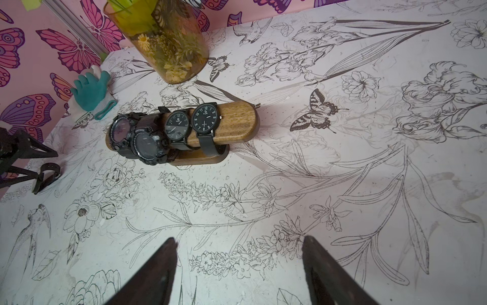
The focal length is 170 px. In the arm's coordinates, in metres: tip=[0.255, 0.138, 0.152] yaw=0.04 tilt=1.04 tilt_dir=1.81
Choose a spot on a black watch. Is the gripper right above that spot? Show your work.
Black watch: at (205, 118)
Where the gripper would land: (276, 256)
Error right in the image ≈ -0.065 m
Error up in the image ≈ 0.144 m
Image right, in the arm's axes = (cos(yaw), sin(yaw)) = (cos(0.04), sin(0.04)) = (0.999, 0.040)
Image up, in the arm's axes = (-sin(yaw), cos(yaw)) = (-0.040, 0.999)
Move = error right * image right + error up * image up = -0.065 * (0.999, 0.040) + 0.144 * (-0.040, 0.999) = (-0.071, 0.141) m
Target = tip + move = (0.255, 0.138) + (-0.071, 0.141) = (0.184, 0.279) m
Length of the move = sqrt((-0.071)^2 + 0.141^2) = 0.158 m
Lined up (within 0.02 m)? 0.158 >= 0.02, so no
